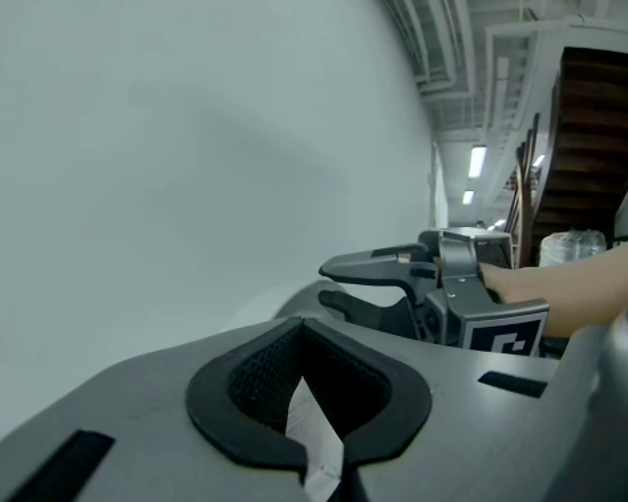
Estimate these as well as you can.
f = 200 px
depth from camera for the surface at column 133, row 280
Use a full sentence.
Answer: Relative to the camera, the surface at column 133, row 280 sits at a depth of 6.8 inches.
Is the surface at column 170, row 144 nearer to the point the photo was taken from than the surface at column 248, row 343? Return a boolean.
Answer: false
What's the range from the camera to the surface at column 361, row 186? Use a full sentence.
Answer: Seen from the camera, the surface at column 361, row 186 lies at a depth of 22.6 inches.
